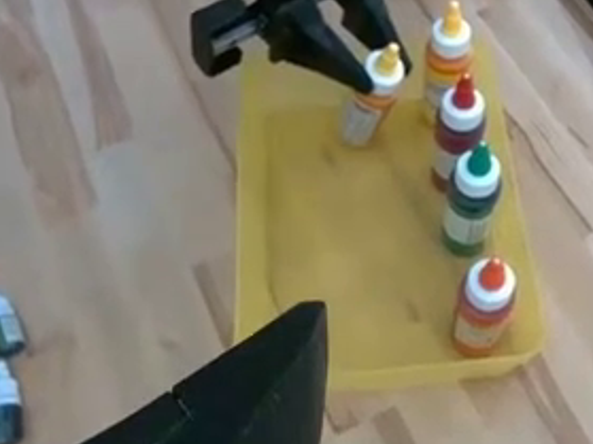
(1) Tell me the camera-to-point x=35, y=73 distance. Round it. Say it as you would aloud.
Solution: Sixty-two centimetres
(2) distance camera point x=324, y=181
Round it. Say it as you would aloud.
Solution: Fifty-four centimetres
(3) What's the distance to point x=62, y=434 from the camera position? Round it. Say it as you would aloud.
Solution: Forty-seven centimetres
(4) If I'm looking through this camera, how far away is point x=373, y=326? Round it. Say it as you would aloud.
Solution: Forty-eight centimetres
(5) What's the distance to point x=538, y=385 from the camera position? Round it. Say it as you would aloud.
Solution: Forty-four centimetres
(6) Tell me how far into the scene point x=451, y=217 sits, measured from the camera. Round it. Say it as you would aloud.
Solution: Forty-six centimetres
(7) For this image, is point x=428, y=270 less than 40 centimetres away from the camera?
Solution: Nope
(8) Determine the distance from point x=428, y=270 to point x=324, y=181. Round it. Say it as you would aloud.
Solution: Eleven centimetres
